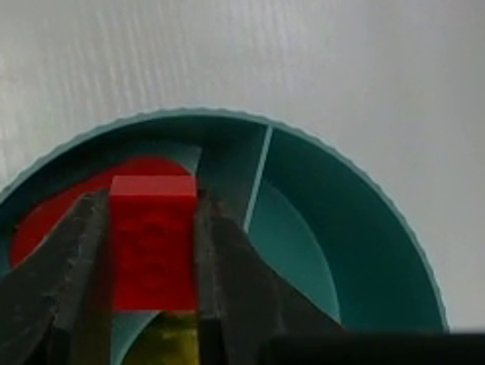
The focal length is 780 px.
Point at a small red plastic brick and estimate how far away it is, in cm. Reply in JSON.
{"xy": [150, 208], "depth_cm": 14.0}
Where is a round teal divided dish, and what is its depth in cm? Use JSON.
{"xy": [322, 223], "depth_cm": 27.0}
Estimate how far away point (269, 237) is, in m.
0.28
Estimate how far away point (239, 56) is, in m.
0.31
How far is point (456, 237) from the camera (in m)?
0.33
